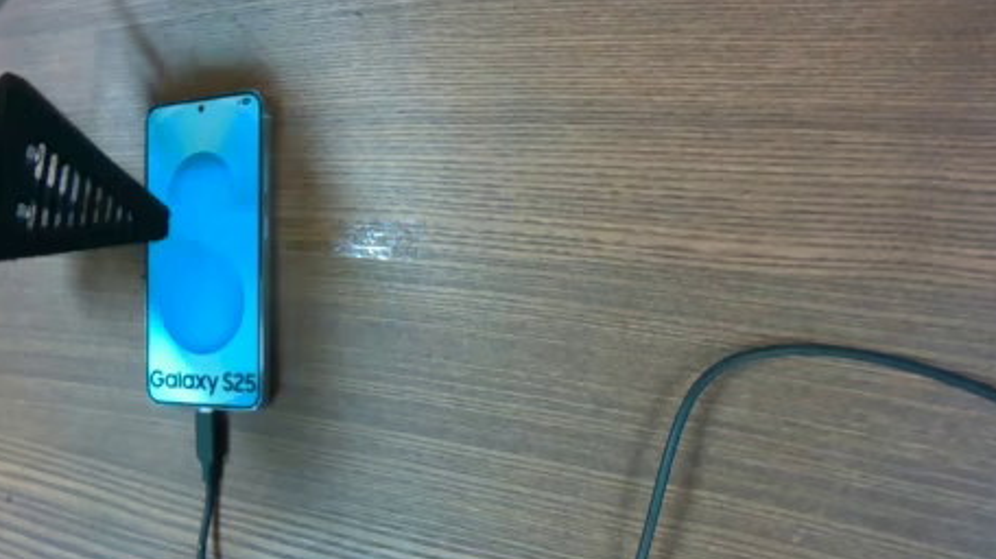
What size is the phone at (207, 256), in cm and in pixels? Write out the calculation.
Physical size ≈ 14.2 cm
Opposite edges: (206, 99), (209, 405)
Size in pixels = √((209 - 206)² + (405 - 99)²) = 306 px
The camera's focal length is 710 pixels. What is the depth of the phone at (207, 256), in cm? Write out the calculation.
Depth = focal length · physical size / size in pixels = 710 · 14.2 / 306 = 32.9 cm
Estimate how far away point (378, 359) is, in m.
0.311
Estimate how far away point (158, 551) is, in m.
0.359
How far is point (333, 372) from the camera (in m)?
0.319
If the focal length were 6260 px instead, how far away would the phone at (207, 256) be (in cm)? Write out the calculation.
Depth = focal length · physical size / size in pixels = 6260 · 14.2 / 306 = 290.5 cm
